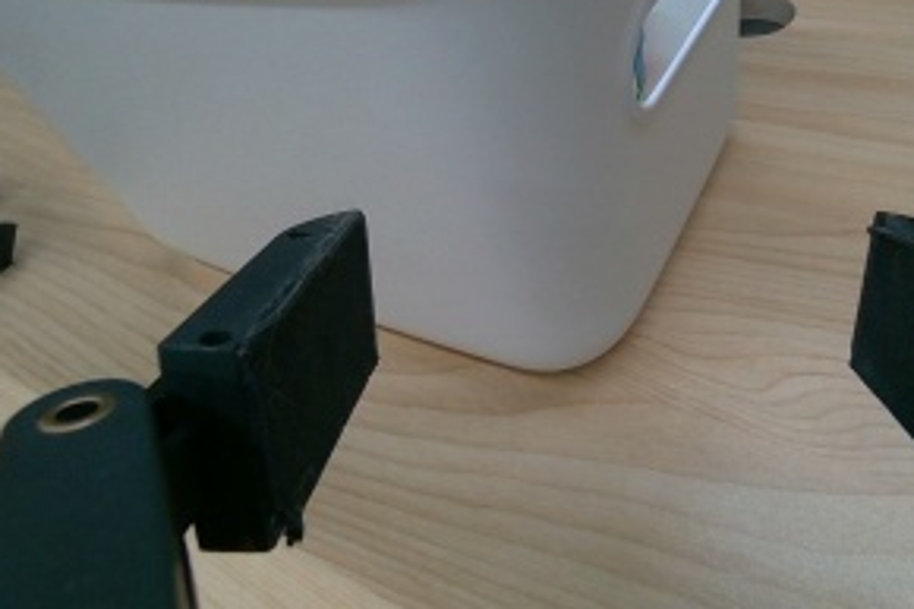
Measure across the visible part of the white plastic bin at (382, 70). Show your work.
Real size ≈ 25.4 cm
Edges: (45, 110), (732, 110)
Apparent size = 732 − 45 = 687 px
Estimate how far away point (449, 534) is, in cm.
20.5
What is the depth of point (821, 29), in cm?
35.7
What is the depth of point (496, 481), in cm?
21.4
